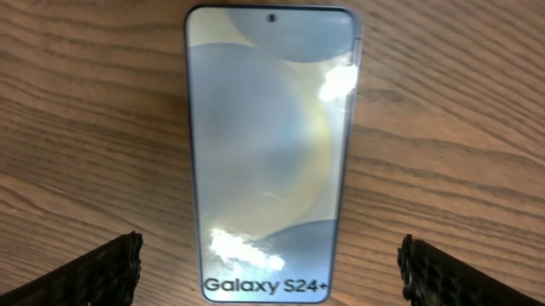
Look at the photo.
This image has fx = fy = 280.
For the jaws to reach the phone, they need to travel 0.1 cm left, 1.8 cm up and 4.9 cm forward.
